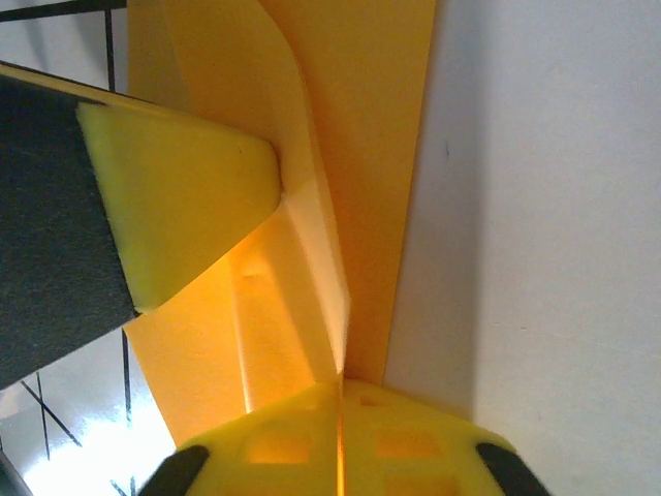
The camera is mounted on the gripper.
Question: Before grasping the paper plane at 362,124, what lateral and vertical alignment move is needed?
Answer: 0.4 cm to the right, 5.9 cm up

Question: Please estimate how far the paper plane at 362,124 lies ahead of the gripper tips along its pointing axis.
Answer: 1.3 cm

